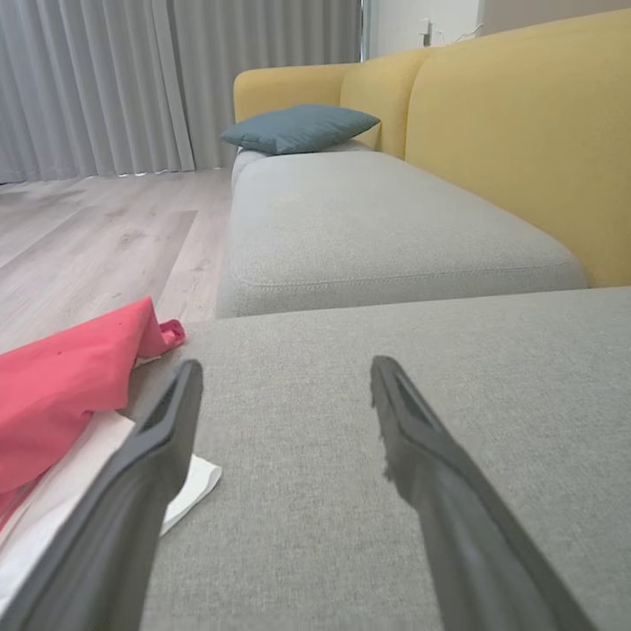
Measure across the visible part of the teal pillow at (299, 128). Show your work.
Physical span ≈ 64.8 cm
Edges: (221, 136), (379, 121)
Apparent span = √((379 − 221)² + (136 − 121)²) = 159 px
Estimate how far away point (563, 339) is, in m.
0.354
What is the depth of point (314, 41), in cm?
314.4
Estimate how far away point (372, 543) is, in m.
0.211
